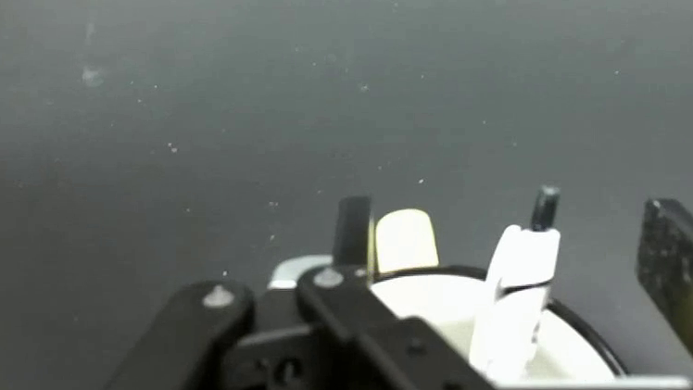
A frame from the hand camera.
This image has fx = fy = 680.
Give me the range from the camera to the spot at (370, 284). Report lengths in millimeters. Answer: I'd say 122 millimeters.
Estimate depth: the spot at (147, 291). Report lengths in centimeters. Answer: I'd say 27.9 centimeters.
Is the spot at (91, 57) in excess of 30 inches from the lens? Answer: No
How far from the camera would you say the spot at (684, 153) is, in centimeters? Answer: Maybe 26.2 centimeters.
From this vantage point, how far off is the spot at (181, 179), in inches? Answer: I'd estimate 11.9 inches.
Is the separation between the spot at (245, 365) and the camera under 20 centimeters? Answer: Yes
